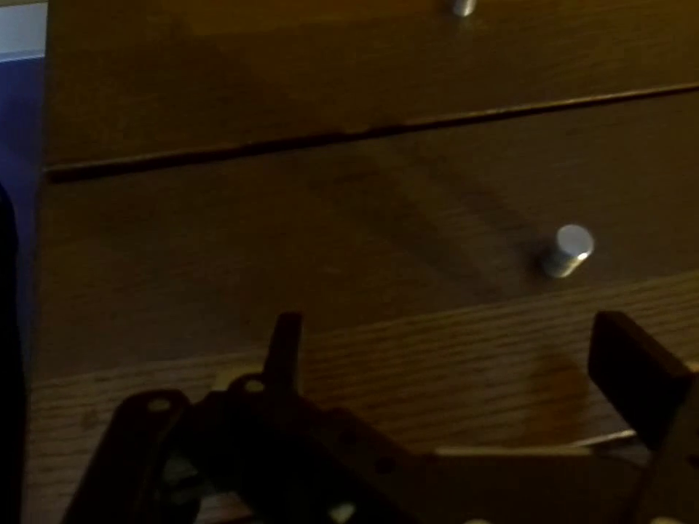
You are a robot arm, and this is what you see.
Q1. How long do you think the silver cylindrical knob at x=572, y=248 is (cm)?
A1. Around 1.9 centimeters

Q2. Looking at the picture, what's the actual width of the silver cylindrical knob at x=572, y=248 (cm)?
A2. Around 1.1 centimeters

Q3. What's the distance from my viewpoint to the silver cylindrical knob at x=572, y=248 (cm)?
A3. Around 16.4 centimeters

